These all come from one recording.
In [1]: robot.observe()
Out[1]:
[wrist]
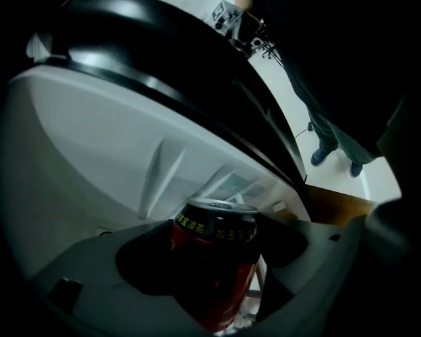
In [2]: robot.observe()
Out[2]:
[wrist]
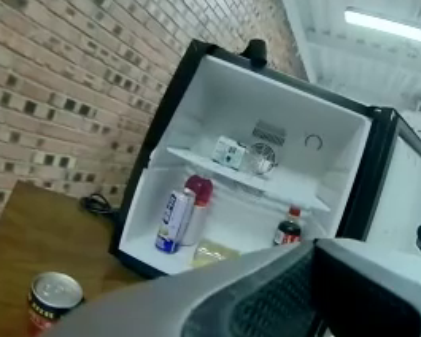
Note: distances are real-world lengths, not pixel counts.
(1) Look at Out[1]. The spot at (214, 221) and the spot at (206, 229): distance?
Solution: 0.4 inches
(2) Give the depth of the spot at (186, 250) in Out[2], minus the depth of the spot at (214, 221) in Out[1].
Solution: 19.2 inches
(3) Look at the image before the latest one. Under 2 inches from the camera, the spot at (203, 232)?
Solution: No
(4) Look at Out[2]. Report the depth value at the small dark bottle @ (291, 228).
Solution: 23.1 inches
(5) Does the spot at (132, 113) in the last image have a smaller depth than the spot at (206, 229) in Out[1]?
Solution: No
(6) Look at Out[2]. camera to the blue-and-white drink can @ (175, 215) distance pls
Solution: 21.1 inches
